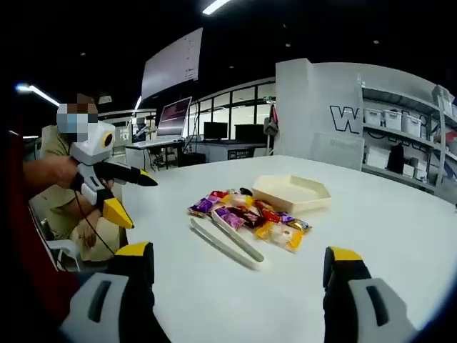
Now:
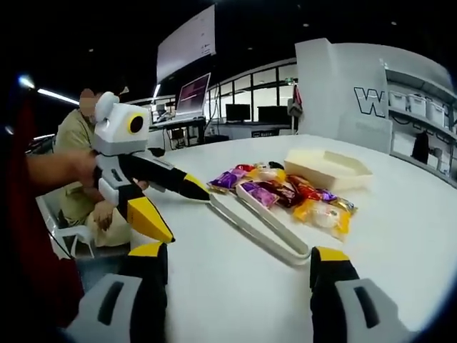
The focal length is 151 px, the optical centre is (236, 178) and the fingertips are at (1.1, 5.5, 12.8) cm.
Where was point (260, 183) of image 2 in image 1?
[230, 208]
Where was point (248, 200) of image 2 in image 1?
[220, 222]
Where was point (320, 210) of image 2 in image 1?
[275, 230]
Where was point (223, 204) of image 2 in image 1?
[201, 225]
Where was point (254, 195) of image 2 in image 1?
[225, 219]
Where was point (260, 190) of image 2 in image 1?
[231, 215]
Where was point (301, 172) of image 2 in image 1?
[266, 198]
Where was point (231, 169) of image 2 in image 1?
[207, 196]
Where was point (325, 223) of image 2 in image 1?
[281, 240]
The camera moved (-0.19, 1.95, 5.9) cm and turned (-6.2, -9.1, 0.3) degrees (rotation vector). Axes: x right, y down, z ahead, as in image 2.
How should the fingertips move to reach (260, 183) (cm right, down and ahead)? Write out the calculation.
In image 1: (230, 208)
Lens distortion: small
Corrected for the turn = (230, 208) rotated by (6.2, 9.1, -0.3) degrees = (254, 191)
Disparity in y = 191 − 183 = 8 px, too small to triangulate
Depth by eye ≈ 23.7 cm
Right of the camera = (x − centre x) × depth ÷ focal length = (260 − 236) × 23.7 ÷ 151 = 3.8 cm
Down from the camera = (y − centre y) × depth ÷ focal length = (183 − 178) × 23.7 ÷ 151 = 0.8 cm
From the fingertips = (right, down, depth) − fingertips = (3.8, 0.8, 23.7) − (1.1, 5.5, 12.8) = (2.7, -4.7, 10.9) cm
Between the fingers? no
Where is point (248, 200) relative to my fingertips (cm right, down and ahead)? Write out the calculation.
In image 1: (220, 222)
Lens distortion: small
Corrected for the turn = (220, 222) rotated by (6.2, 9.1, -0.3) degrees = (244, 205)
Disparity in y = 205 − 200 = 5 px, too small to triangulate
Depth by eye ≈ 20.1 cm
Right of the camera = (x − centre x) × depth ÷ focal length = (248 − 236) × 20.1 ÷ 151 = 1.6 cm
Down from the camera = (y − centre y) × depth ÷ focal length = (200 − 178) × 20.1 ÷ 151 = 2.9 cm
From the fingertips = (right, down, depth) − fingertips = (1.6, 2.9, 20.1) − (1.1, 5.5, 12.8) = (0.5, -2.6, 7.3) cm
Between the fingers? no
